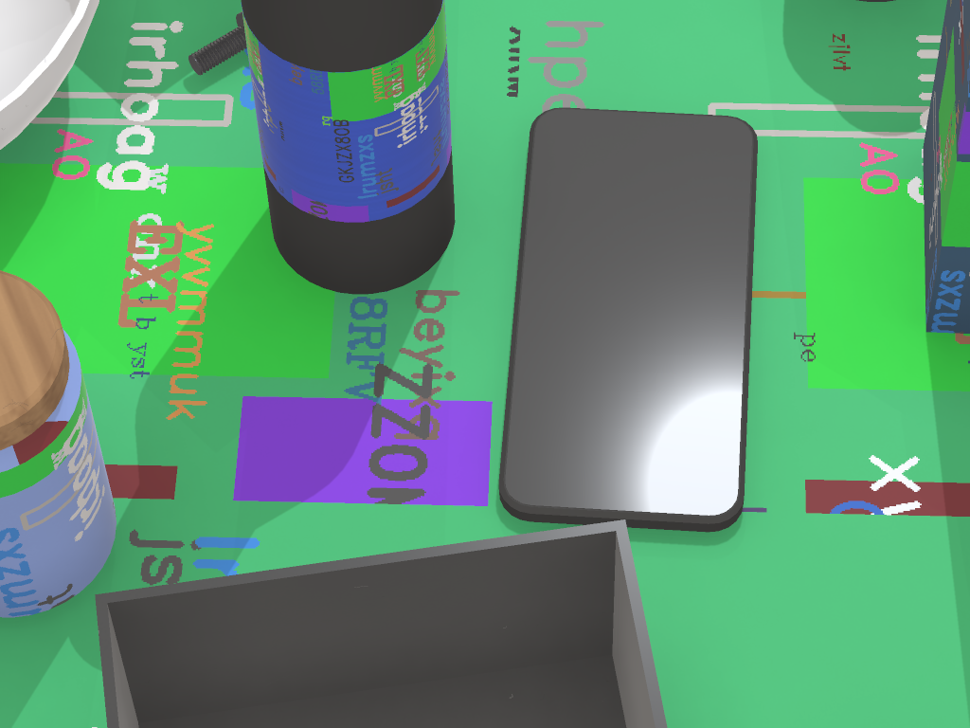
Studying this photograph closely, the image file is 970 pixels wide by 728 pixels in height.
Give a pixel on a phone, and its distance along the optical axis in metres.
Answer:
(632, 321), 0.978 metres

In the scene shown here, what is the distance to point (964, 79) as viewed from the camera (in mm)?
892

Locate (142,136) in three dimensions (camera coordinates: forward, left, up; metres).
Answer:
(1.031, 0.114, 0.076)

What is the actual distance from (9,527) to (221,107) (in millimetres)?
208

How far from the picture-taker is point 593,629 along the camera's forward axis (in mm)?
905

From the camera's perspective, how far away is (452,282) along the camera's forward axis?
1.00m

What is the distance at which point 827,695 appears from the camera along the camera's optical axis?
91.5cm

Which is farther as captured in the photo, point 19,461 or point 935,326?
point 935,326

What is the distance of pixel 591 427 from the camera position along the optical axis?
95.7 centimetres

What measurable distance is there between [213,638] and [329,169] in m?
0.15

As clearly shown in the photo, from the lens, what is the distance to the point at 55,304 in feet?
3.27

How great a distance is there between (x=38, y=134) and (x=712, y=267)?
0.757 ft

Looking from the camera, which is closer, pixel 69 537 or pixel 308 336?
pixel 69 537

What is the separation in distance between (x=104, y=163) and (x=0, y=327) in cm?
17.4

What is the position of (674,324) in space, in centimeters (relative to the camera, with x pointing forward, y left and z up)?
(97.7, -6.0, 1.2)

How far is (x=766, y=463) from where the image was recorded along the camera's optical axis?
3.143ft

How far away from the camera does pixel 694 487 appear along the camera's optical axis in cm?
94.4

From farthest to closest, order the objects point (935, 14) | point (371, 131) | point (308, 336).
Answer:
point (935, 14)
point (308, 336)
point (371, 131)
